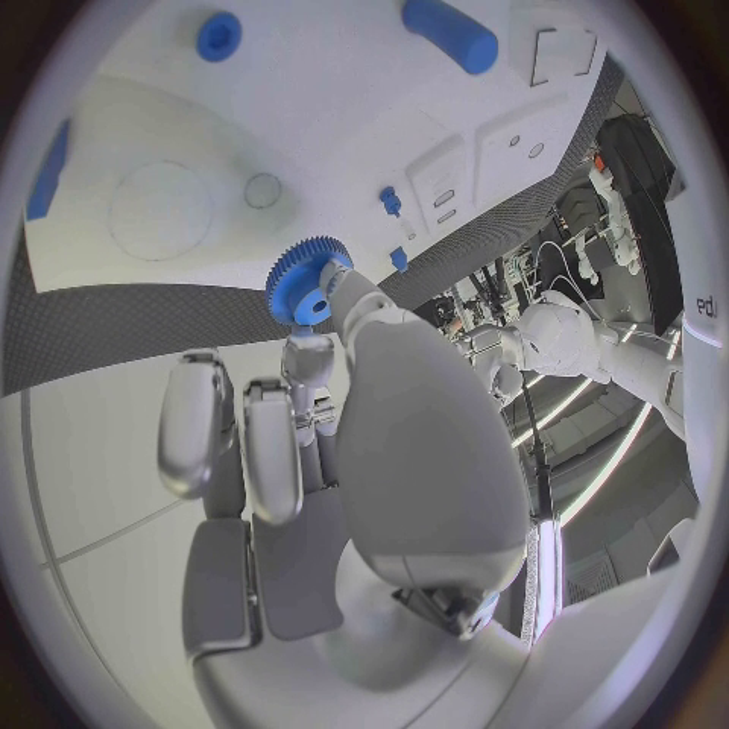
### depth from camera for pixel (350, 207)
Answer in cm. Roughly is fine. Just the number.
16

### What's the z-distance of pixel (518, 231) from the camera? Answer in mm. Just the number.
369

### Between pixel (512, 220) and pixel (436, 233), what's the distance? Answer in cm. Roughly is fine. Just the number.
23

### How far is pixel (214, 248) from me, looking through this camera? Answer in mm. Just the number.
122

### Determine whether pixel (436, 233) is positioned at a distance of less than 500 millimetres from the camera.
Yep.

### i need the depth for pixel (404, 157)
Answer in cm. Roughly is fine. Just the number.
12

